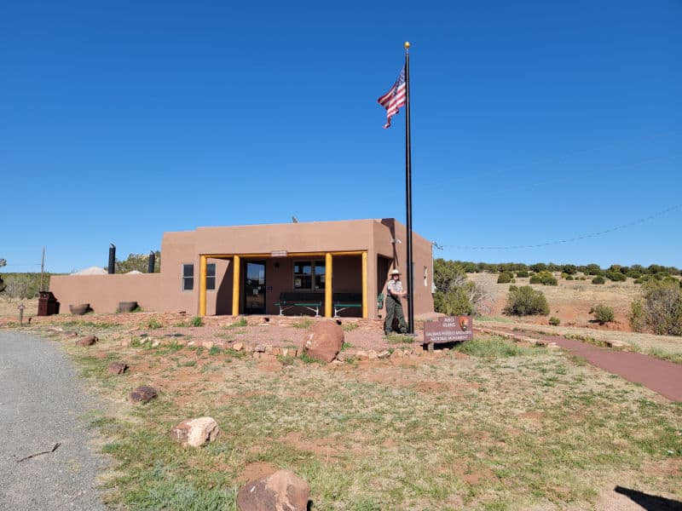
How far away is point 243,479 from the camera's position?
3.71 m

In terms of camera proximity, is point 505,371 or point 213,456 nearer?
point 213,456

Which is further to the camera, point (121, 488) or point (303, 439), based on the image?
point (303, 439)

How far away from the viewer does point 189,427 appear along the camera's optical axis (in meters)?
4.50

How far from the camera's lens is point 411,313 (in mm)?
11852

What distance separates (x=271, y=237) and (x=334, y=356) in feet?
28.5

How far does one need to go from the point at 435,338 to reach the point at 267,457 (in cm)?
635

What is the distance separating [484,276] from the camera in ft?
177

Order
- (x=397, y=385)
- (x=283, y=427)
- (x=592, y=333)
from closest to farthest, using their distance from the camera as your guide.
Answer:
(x=283, y=427) < (x=397, y=385) < (x=592, y=333)

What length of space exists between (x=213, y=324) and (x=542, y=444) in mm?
12357

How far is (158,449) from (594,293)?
38.2 m

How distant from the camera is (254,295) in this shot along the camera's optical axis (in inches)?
743

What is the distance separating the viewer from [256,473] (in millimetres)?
3842

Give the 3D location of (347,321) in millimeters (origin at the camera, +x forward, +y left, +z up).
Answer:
(14312, -207, -2142)

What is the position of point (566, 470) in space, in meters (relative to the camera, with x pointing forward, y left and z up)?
(3.98, -2.03, -1.94)

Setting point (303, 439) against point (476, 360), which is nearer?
point (303, 439)

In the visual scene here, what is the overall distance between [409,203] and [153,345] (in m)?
7.44

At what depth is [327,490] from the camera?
11.7 feet

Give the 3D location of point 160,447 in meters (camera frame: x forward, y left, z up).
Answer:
(4.31, 1.76, -1.88)

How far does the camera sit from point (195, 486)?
3527 mm

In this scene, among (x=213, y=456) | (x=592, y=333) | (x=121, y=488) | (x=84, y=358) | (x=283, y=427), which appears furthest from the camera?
(x=592, y=333)

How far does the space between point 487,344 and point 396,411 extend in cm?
534

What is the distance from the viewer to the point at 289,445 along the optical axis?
4520 millimetres
